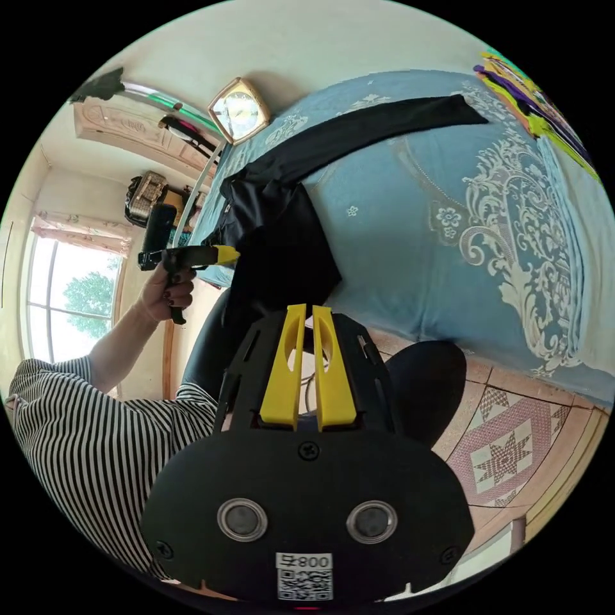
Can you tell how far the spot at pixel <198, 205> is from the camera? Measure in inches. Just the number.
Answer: 63.9
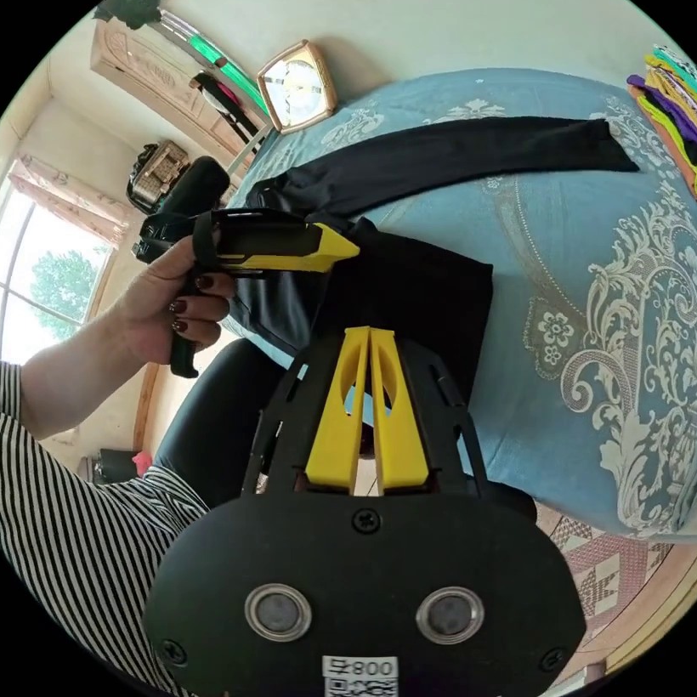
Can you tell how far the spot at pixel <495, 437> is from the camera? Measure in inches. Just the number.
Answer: 7.4
